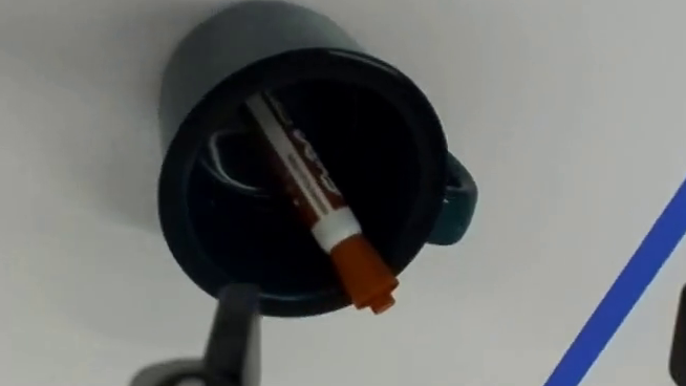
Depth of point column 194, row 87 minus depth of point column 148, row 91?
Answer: Approximately -0.066 m
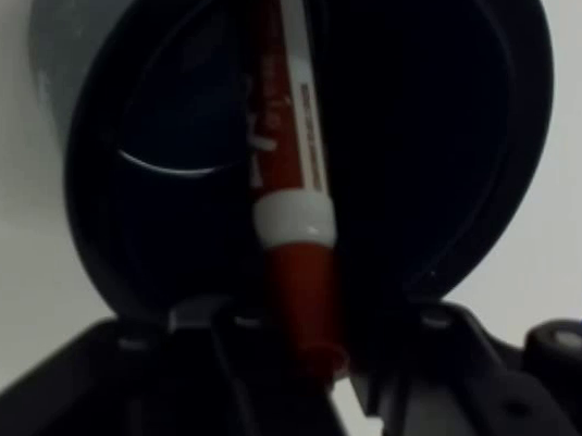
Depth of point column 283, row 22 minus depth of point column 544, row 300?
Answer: Approximately -0.194 m
